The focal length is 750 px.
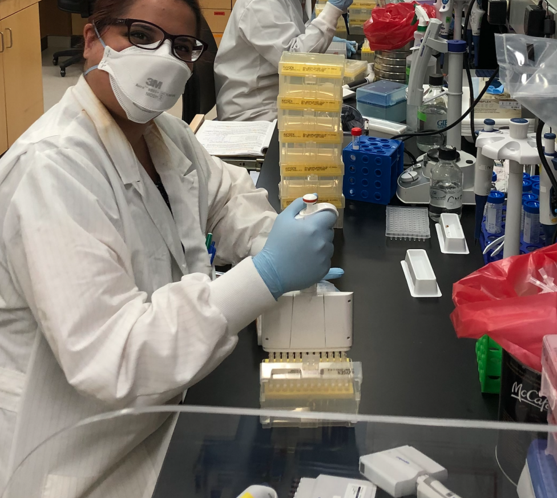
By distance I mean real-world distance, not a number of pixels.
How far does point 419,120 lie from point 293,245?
1.22 metres

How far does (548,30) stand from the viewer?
2040 mm

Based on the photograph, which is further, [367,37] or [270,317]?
[367,37]

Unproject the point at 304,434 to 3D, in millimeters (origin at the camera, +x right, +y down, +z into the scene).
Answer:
(28, 201, 808)

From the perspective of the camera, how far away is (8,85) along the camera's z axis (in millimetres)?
4197

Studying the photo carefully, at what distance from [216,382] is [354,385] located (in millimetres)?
253

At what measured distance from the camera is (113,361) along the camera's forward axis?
1005 mm

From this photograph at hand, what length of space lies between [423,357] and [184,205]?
51cm

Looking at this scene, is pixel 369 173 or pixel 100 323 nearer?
pixel 100 323

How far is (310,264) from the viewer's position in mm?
1136

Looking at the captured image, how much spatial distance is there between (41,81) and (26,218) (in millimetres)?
4106

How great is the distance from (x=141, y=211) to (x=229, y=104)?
1.81 metres

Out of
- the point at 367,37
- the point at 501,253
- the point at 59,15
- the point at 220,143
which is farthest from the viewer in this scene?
the point at 59,15

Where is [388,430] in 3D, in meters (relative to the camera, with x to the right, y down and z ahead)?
(0.11, 0.18, 0.76)

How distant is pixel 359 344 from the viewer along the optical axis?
1.28 m

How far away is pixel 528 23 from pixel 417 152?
0.45 meters

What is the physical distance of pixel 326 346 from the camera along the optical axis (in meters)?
1.11

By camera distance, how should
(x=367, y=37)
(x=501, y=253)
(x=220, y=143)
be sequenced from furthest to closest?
(x=367, y=37)
(x=220, y=143)
(x=501, y=253)

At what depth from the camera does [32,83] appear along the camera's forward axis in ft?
15.0

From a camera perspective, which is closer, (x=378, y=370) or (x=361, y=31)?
(x=378, y=370)

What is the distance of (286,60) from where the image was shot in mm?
1758

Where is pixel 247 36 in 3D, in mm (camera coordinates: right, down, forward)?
(-123, -835, 2979)

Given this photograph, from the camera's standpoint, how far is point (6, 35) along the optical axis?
13.6 feet
